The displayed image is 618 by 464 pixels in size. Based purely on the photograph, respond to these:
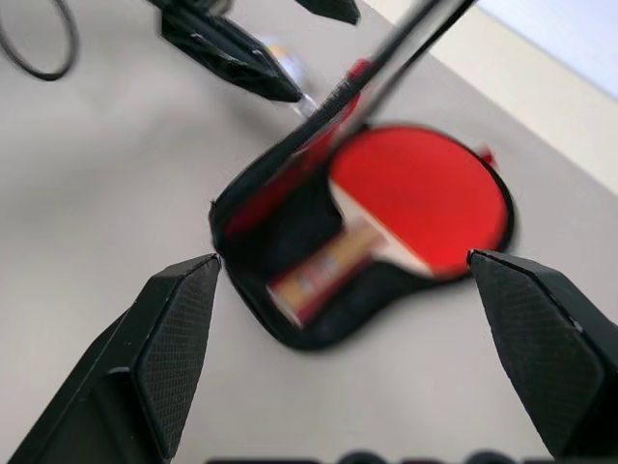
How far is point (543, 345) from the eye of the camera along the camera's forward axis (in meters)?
0.072

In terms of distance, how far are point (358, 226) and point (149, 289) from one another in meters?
0.252

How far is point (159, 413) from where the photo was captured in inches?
2.60

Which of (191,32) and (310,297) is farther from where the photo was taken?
(310,297)

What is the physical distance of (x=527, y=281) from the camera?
0.256ft

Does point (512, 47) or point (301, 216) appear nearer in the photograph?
point (301, 216)

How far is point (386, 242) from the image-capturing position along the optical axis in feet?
1.030

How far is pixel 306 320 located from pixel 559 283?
20.3 centimetres

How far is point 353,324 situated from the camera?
271 millimetres

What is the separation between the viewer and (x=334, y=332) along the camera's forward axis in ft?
0.871

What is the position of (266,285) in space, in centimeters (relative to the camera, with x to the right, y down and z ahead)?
(-2.7, 3.8, 27.1)

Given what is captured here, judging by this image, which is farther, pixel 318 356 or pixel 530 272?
pixel 318 356

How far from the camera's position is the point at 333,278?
11.25 inches

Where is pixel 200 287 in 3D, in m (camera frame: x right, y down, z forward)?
(-0.024, 0.013, 0.089)

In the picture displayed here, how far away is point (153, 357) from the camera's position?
6.4 cm

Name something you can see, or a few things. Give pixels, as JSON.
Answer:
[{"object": "table tennis paddle", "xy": [406, 207]}]

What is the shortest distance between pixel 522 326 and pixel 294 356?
191 millimetres
